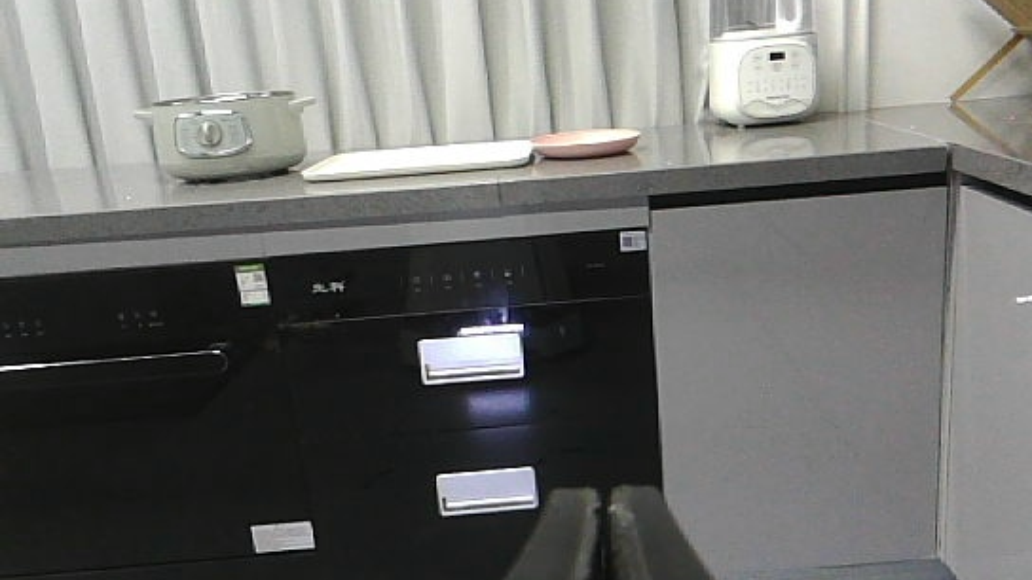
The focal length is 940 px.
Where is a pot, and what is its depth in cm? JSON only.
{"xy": [221, 135], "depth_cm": 155.8}
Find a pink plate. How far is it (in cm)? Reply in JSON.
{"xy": [596, 143], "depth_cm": 155.8}
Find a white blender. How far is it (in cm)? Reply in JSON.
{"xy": [765, 44], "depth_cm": 177.0}
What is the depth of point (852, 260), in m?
1.469
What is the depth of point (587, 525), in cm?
10.4
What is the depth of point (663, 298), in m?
1.481
